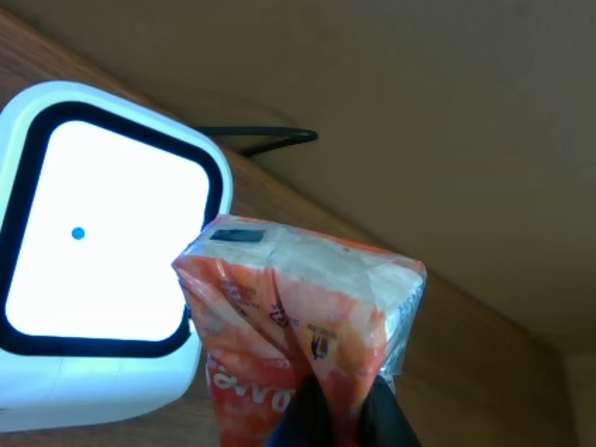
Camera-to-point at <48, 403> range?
Maybe 169 millimetres.

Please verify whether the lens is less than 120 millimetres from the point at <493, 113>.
no

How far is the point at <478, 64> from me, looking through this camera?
Its depth is about 243 millimetres.

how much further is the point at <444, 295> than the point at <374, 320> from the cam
The gap is 429 millimetres.

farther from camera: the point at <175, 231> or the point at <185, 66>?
Looks like the point at <185, 66>.

